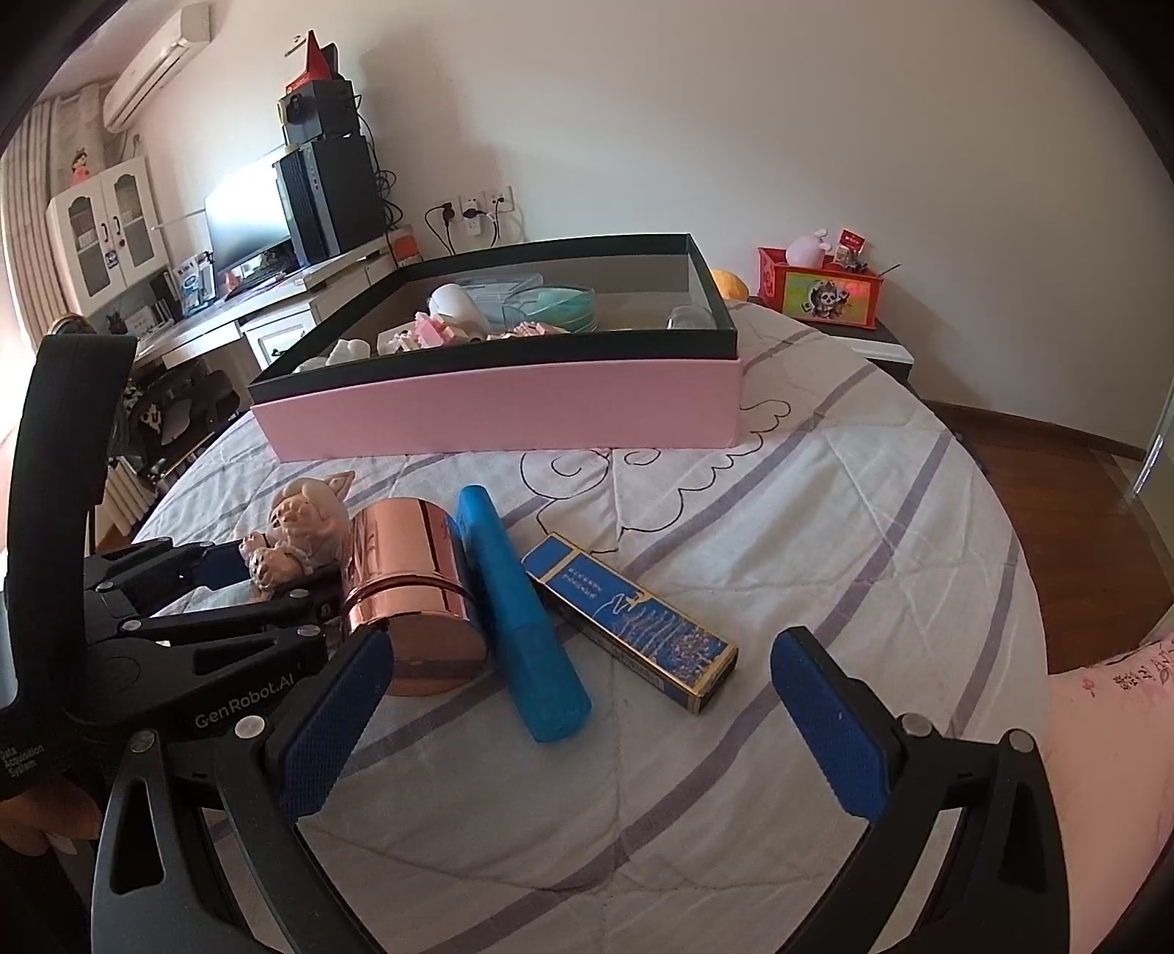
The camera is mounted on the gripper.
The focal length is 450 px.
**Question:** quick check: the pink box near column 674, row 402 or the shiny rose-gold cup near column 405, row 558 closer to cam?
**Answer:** That would be the shiny rose-gold cup.

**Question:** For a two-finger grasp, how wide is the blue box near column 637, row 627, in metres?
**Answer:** Just about 0.022m.

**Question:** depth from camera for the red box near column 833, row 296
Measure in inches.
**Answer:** Estimated at 38.5in.

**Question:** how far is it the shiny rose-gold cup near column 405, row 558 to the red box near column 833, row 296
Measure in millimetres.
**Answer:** Best guess: 1261mm.

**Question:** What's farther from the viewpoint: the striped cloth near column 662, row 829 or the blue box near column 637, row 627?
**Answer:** The blue box is the farther one.

